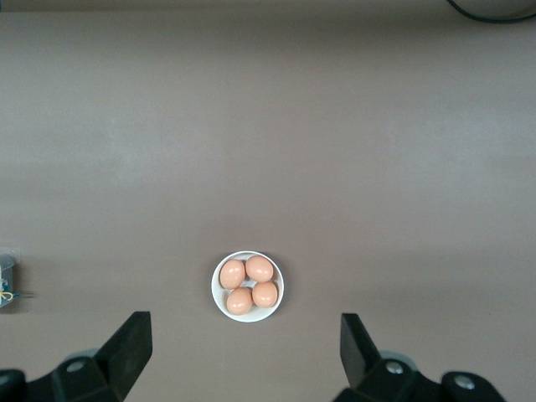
How much do the fingers need to go left or right to get in line with the bowl at <220, 293> in centimetres? A rough figure will do. Positive means right.

-7

Looking at the image, how far left or right of the fingertips is the egg at <233, 271> in centimetres? A rough figure will do. Positive means right.

-5

Would the egg at <233, 271> remain out ahead of the end effector after it moves 69 cm forward?

Nope.

What is the projected distance from the fingertips to the bowl at <220, 293> along the approach direction in centimetres? A rough figure will do.

37

